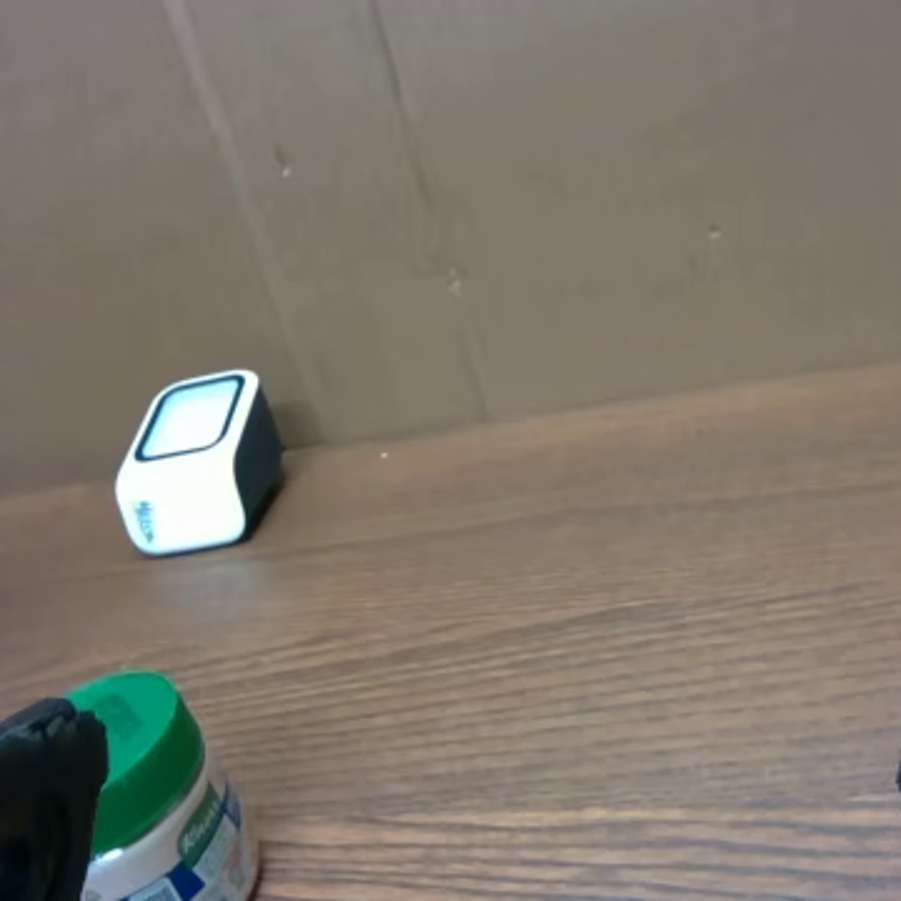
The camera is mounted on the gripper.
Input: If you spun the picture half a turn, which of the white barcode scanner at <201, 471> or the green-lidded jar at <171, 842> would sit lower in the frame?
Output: the white barcode scanner
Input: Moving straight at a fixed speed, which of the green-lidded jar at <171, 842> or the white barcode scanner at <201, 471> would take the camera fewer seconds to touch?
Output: the green-lidded jar
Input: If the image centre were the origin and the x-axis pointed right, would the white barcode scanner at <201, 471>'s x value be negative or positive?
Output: negative
